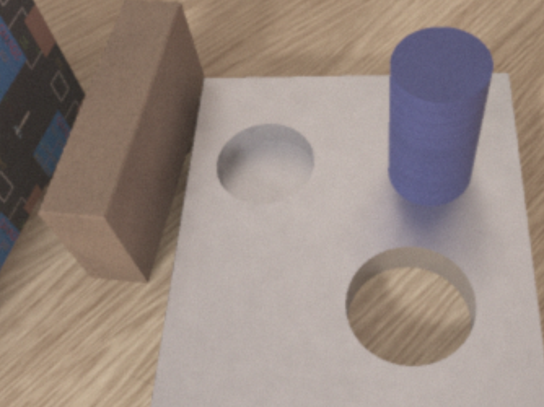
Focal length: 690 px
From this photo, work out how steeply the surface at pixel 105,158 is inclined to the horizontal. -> 0°
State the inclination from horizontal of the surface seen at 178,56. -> 90°
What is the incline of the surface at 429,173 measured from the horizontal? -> 90°
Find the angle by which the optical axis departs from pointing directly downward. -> 33°
